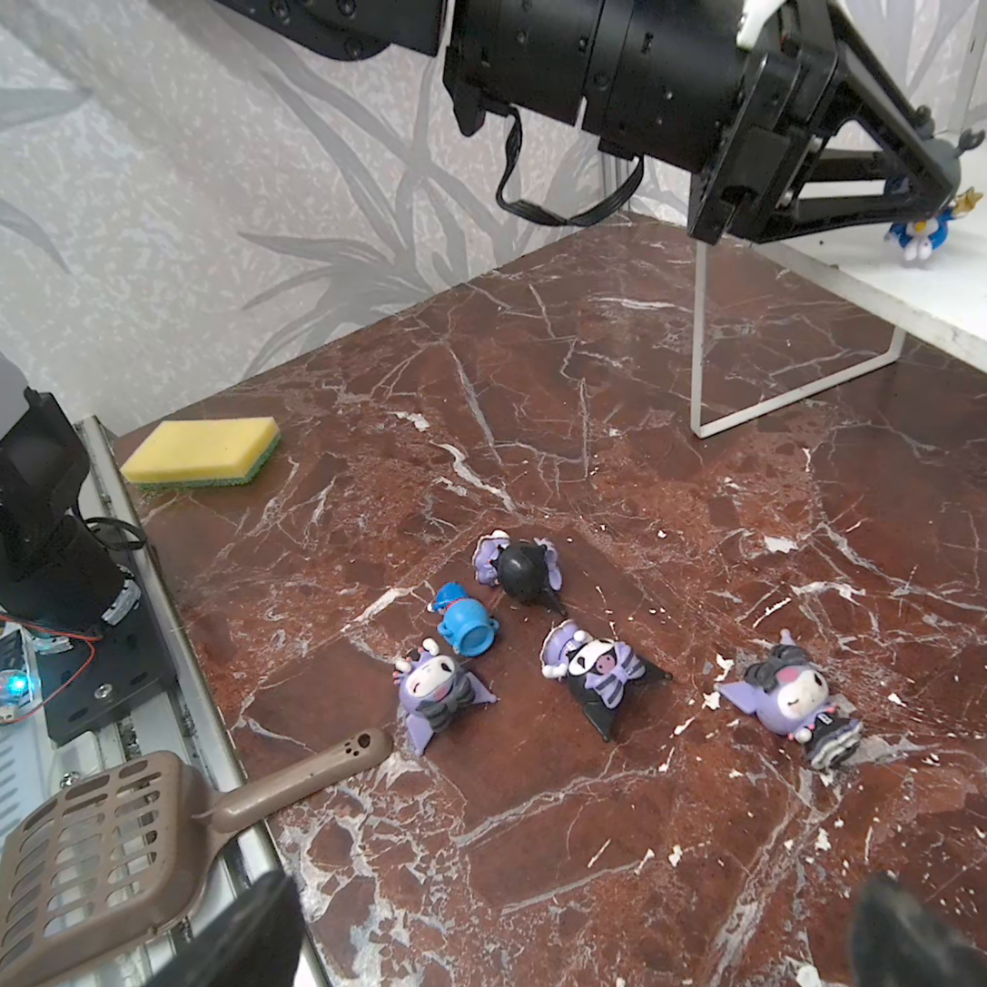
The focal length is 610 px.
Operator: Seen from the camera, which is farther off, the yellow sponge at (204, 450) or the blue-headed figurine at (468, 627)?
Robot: the yellow sponge
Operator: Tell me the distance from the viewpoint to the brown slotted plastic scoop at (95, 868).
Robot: 29.0 cm
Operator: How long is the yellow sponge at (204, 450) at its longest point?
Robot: 13.0 cm
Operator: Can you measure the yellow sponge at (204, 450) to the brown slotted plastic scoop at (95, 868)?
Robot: 34.7 cm
